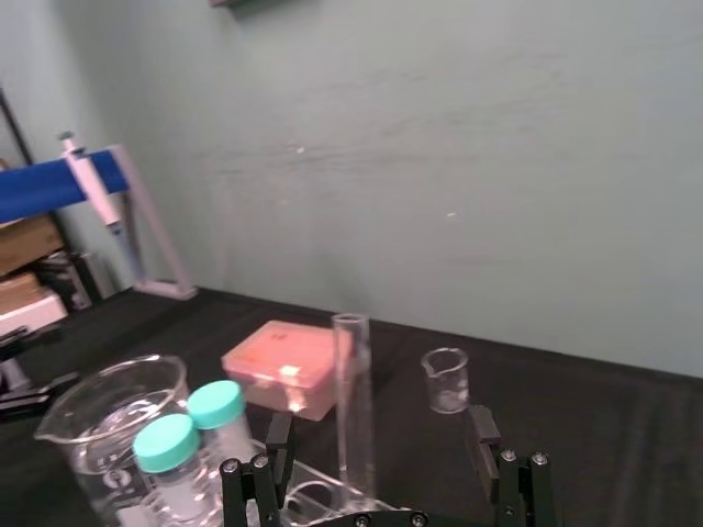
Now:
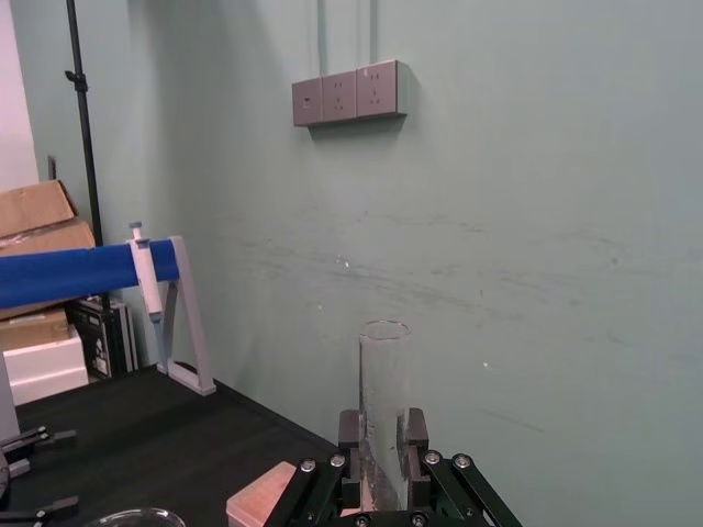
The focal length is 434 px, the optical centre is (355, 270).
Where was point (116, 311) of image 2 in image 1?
[84, 260]
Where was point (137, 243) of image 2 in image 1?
[72, 154]
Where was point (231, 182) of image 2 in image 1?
[162, 93]
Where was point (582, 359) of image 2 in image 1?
[540, 183]
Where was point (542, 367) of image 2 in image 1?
[503, 201]
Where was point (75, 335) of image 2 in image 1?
[49, 294]
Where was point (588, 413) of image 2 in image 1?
[551, 234]
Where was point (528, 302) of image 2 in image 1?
[482, 140]
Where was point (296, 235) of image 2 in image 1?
[242, 133]
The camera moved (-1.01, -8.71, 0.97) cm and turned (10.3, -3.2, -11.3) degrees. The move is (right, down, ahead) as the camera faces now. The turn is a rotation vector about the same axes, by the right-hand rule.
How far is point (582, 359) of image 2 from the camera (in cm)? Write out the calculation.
Match in image 1: (540, 183)
Lens distortion: small
With the camera's turn undone = (540, 183) rotated by (-10.3, 3.2, 11.3) degrees = (573, 301)
Parallax in y = 301 - 359 = -58 px
Pixels from centre = 301 - 270 = 31 px
Depth = (focal length · move down - pixels from centre · move ahead) / parallax = (434 · (-8.71) - 31 · 0.97) / (-58) = (-3780.14 - 30.07) / (-58) = -3810.21 / (-58) = 65.7 cm
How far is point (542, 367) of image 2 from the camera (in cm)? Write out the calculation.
Match in image 1: (503, 201)
Lens distortion: small
With the camera's turn undone = (503, 201) rotated by (-10.3, 3.2, 11.3) degrees = (533, 312)
Parallax in y = 312 - 367 = -55 px
Pixels from centre = 312 - 270 = 42 px
Depth = (focal length · move down - pixels from centre · move ahead) / parallax = (434 · (-8.71) - 42 · 0.97) / (-55) = (-3780.14 - 40.74) / (-55) = -3820.88 / (-55) = 69.5 cm
